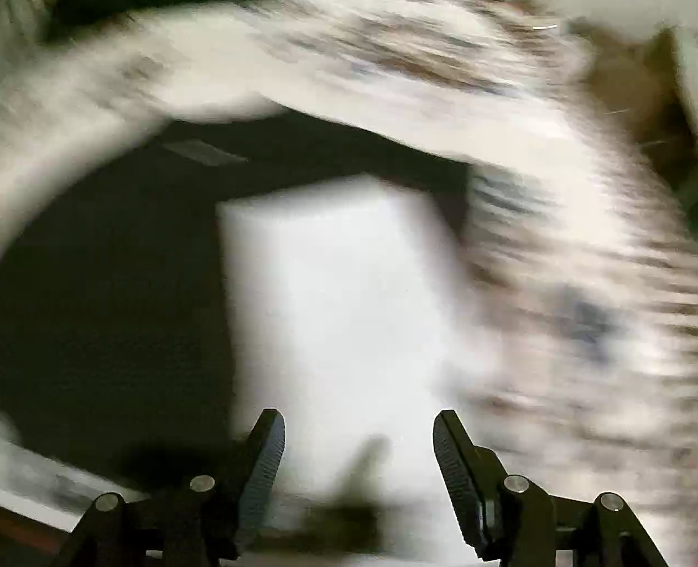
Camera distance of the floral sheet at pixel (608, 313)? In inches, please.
5.7 inches
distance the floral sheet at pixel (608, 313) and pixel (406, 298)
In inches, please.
4.6 inches
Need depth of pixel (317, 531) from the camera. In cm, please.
9.5 centimetres
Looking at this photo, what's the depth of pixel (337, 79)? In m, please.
0.209 metres
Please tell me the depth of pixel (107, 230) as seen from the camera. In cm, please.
14.0 centimetres
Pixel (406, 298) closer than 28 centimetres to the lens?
yes
